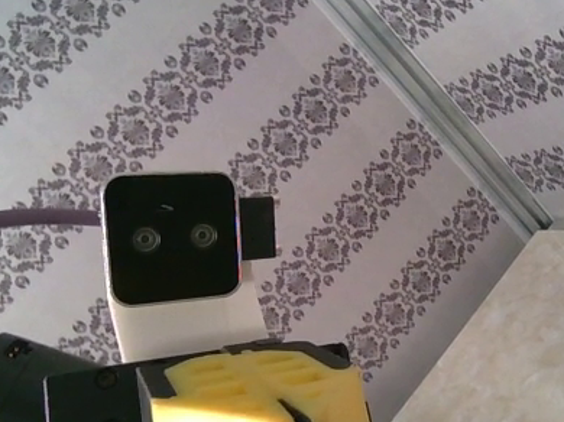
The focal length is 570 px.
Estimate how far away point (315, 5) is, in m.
0.730
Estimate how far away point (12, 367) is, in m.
0.231
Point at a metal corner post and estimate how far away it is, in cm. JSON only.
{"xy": [346, 5], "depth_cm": 72.4}
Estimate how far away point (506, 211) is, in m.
0.839
